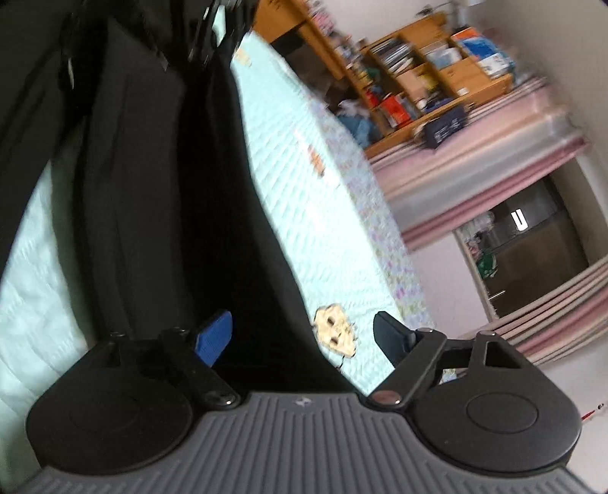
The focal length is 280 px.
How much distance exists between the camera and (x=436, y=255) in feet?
7.087

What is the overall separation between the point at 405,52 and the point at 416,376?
2653mm

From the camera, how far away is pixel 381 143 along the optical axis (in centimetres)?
203.8

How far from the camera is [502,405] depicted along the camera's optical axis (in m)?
0.046

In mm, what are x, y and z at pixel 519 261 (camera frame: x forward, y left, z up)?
(2055, -1962, -96)

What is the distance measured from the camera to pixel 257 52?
0.580m

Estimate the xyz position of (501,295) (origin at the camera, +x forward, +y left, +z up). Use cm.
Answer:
(203.7, -172.6, -39.5)

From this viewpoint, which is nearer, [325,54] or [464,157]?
[325,54]

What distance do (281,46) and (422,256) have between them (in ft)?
6.165

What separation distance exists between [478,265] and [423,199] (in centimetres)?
80.2

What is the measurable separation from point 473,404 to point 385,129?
2273 millimetres

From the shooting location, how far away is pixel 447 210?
6.805ft

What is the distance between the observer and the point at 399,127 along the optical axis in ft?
6.438

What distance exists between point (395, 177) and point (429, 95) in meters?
0.778

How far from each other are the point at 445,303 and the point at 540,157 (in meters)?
1.535

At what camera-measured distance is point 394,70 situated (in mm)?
1954

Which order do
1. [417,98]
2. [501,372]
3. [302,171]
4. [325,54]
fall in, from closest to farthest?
[501,372], [302,171], [325,54], [417,98]

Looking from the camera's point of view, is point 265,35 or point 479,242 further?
point 479,242

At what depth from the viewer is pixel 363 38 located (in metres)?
1.971

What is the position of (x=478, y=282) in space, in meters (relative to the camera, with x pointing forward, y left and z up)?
(2.024, -1.441, -0.260)

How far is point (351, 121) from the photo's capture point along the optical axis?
2.071 metres

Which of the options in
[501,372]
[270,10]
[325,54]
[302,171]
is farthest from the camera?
[325,54]

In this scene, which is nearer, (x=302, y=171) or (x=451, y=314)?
(x=302, y=171)
